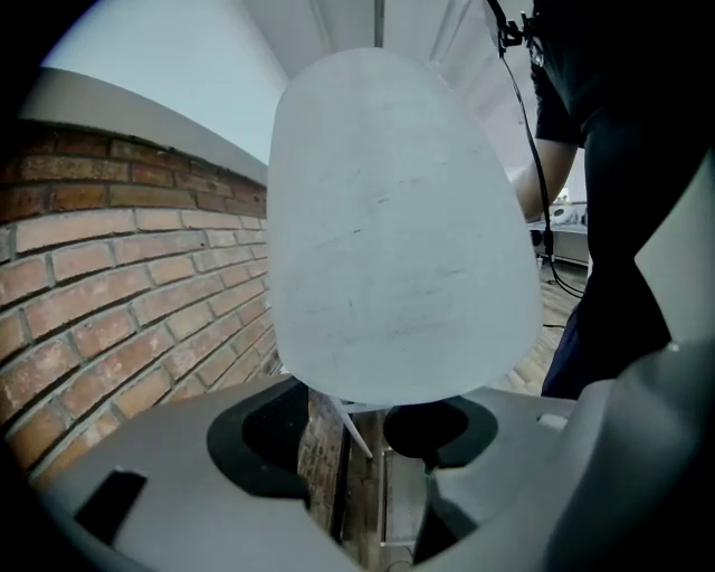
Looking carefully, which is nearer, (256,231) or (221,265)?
(221,265)

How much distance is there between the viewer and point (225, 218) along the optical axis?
0.438 metres

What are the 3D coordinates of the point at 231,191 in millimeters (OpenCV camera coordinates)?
(-449, -348, 475)

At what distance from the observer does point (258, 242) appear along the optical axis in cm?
59.9

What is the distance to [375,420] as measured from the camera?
3.118ft

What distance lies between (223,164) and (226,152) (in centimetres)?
6.9

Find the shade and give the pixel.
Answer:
[391,235]

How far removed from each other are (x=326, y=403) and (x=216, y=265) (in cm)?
80.2

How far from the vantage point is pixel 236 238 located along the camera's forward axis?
480 millimetres

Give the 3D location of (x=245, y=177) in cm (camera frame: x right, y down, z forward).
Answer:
(-44.3, -44.1, 52.5)

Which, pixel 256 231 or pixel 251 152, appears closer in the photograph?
pixel 251 152

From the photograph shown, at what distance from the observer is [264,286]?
580 millimetres

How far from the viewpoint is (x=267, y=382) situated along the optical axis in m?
0.082

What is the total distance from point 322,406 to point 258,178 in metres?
1.056

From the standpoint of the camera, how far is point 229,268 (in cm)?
43.1

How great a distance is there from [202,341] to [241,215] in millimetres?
457

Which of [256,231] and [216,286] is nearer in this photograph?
[216,286]

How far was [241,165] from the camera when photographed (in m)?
0.426
